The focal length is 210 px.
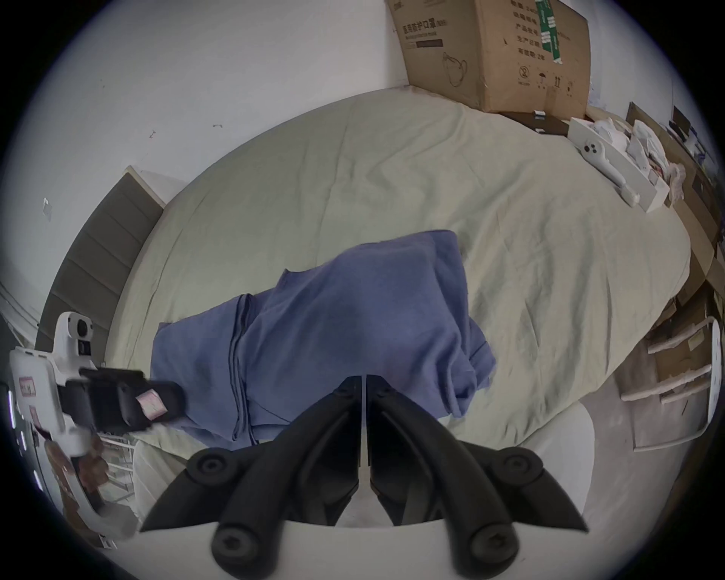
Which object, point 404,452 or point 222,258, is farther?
point 222,258

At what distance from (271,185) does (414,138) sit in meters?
0.305

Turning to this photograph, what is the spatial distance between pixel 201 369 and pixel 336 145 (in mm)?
485

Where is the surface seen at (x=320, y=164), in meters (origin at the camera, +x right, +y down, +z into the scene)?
(-0.082, -0.246, 0.369)

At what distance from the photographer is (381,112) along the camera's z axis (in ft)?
1.557

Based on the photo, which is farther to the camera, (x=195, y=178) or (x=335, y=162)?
(x=195, y=178)

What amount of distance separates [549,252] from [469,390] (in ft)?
0.584

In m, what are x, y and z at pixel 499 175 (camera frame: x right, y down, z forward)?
(0.202, -0.168, 0.244)

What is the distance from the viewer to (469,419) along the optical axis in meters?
0.133

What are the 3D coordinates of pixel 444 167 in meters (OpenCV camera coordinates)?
(0.125, -0.188, 0.276)

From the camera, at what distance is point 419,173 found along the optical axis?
0.920ft

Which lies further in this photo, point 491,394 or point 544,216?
point 544,216

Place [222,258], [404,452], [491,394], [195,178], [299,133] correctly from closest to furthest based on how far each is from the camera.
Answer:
[404,452] < [491,394] < [222,258] < [299,133] < [195,178]

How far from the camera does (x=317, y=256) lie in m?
0.248

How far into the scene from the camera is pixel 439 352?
12.1cm

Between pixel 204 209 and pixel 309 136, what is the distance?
36.0cm

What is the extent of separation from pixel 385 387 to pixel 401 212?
0.701 ft

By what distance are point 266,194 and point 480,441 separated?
485mm

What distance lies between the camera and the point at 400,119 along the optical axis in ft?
1.362

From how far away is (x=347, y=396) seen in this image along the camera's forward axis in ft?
0.276

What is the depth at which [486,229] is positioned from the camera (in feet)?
0.677

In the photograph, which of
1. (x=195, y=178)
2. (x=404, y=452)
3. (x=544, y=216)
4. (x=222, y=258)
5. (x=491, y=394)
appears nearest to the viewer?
(x=404, y=452)

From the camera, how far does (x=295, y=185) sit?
0.352 meters
